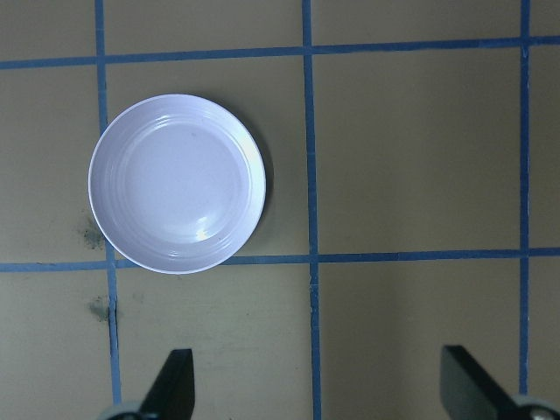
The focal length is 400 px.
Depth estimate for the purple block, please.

I'd need a view that shows the purple block, and this one doesn't.

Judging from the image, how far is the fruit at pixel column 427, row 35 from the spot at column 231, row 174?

I don't see any fruit in this image.

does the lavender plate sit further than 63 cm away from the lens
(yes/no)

no

